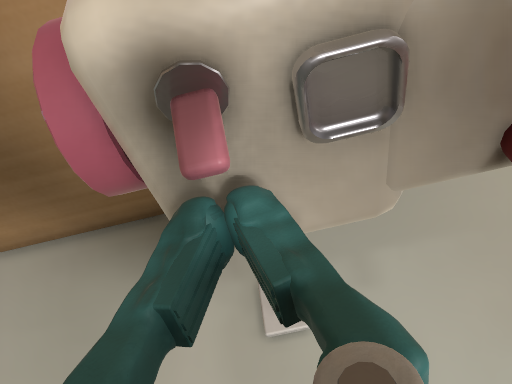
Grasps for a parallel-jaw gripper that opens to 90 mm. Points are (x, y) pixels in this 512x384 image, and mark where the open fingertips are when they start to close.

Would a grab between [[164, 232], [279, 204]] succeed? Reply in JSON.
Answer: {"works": false, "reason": "misses"}

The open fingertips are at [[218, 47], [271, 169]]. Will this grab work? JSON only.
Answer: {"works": false, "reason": "slips"}

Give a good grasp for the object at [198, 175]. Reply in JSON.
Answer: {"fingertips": [[137, 130], [261, 107]]}

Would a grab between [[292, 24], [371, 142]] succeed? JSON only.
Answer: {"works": true}

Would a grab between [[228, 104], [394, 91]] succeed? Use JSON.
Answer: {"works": false, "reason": "blocked"}

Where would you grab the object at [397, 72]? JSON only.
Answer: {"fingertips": [[256, 104], [440, 67]]}

